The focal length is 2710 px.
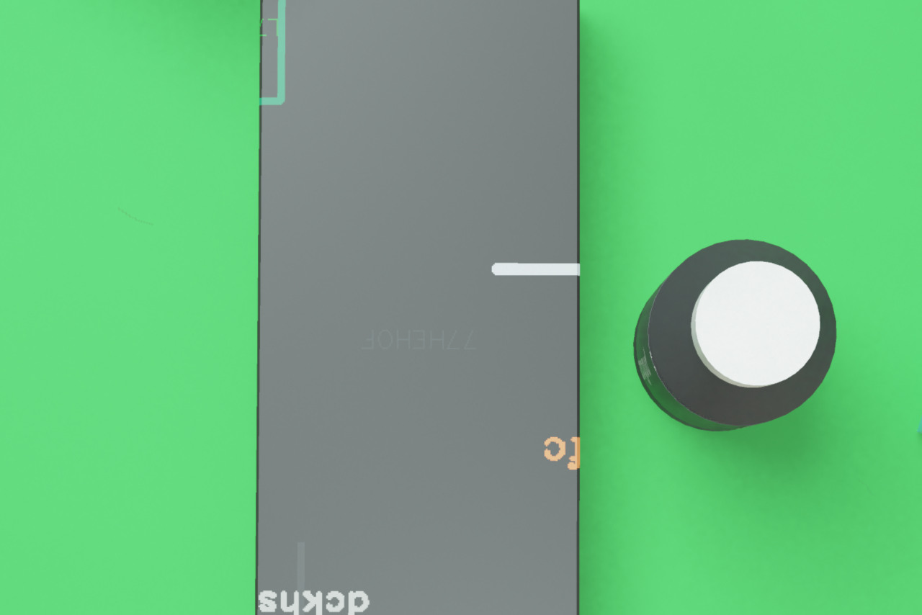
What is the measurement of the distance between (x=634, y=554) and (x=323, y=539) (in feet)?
0.305

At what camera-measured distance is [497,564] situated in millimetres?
720

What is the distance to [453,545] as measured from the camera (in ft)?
2.365

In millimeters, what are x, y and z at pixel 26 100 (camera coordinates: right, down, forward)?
(-123, -58, 766)

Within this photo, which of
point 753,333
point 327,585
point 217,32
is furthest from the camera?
point 217,32

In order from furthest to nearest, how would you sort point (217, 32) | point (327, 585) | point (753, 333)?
1. point (217, 32)
2. point (327, 585)
3. point (753, 333)

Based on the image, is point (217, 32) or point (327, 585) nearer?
point (327, 585)

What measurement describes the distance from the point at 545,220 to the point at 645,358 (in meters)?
0.046

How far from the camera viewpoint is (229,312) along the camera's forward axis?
762 mm

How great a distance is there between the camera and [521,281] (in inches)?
28.57

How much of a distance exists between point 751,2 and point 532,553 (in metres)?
0.171

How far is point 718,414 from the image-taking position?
684 mm

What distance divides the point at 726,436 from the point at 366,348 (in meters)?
0.109

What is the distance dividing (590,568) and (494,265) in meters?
0.094

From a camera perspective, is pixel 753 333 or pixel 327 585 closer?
pixel 753 333

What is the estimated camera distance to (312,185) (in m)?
0.727

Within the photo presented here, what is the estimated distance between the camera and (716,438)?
29.90 inches

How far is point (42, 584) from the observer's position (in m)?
0.757

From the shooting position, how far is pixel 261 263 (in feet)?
2.382

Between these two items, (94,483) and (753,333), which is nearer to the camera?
(753,333)

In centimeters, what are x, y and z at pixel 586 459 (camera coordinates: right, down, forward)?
(3.5, 4.3, 75.9)

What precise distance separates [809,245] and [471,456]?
0.118 metres

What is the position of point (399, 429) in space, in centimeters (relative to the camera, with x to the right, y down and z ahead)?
(-1.6, 3.3, 72.3)
